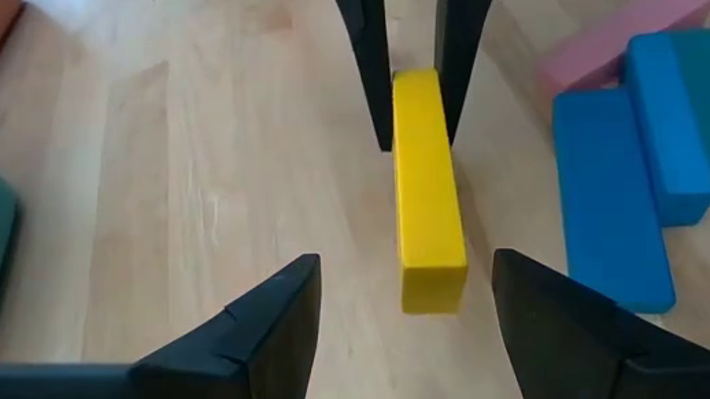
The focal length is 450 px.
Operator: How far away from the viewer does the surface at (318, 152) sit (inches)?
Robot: 9.0 inches
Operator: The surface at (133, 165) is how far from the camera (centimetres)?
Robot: 26.9 centimetres
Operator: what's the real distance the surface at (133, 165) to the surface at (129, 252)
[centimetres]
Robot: 6.2 centimetres
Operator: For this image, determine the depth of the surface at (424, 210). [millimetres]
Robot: 107 millimetres
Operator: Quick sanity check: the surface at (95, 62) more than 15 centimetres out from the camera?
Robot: yep
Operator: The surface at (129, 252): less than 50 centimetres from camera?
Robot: yep
